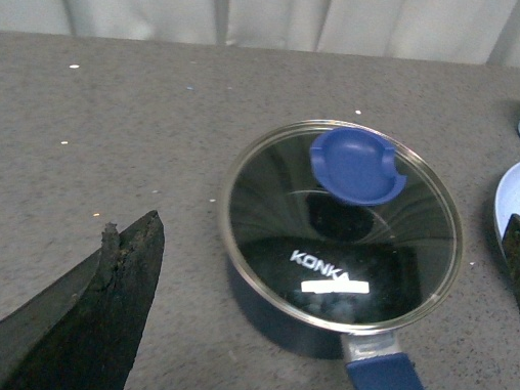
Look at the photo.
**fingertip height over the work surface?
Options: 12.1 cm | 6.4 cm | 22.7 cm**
22.7 cm

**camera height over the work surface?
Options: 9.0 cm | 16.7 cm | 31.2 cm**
31.2 cm

